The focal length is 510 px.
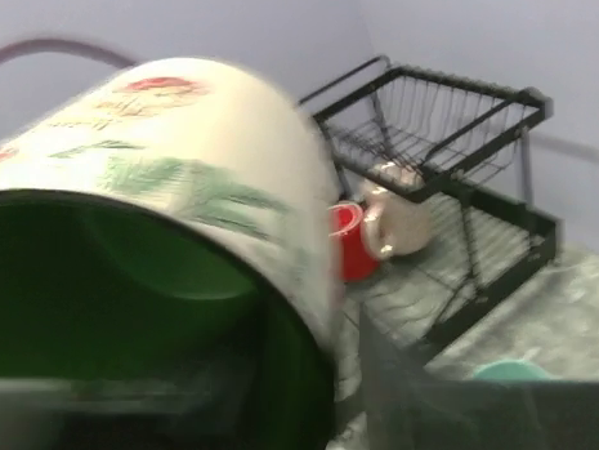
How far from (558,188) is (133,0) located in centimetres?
64.2

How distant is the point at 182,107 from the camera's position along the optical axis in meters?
0.124

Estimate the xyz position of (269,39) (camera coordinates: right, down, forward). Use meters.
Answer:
(-0.047, -0.299, 0.824)

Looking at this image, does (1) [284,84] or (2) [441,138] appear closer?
(2) [441,138]

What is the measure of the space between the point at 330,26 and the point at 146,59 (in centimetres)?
31.0

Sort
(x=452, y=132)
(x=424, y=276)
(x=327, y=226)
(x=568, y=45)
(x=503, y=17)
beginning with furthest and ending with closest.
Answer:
(x=452, y=132) → (x=424, y=276) → (x=503, y=17) → (x=568, y=45) → (x=327, y=226)

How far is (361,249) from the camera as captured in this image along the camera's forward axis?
2.355ft

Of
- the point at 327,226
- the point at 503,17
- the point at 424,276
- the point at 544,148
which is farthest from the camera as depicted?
the point at 424,276

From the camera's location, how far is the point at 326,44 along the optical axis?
870 millimetres

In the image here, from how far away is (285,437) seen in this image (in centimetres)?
11.7

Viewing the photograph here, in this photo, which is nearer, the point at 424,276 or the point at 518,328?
the point at 518,328

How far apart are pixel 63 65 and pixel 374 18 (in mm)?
487

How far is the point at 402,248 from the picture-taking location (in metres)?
0.733

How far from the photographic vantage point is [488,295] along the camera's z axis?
601mm

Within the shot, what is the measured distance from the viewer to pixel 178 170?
0.097 metres

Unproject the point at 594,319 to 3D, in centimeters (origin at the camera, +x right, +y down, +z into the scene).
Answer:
(35.6, 11.3, 58.6)

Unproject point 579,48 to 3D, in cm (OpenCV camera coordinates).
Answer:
(30.1, -19.0, 52.8)

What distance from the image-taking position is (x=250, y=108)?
138 mm

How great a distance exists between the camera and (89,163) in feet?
0.309

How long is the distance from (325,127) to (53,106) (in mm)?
382

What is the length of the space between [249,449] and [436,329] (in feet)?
1.626

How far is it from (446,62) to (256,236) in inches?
28.69

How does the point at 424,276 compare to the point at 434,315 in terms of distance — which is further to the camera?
the point at 424,276
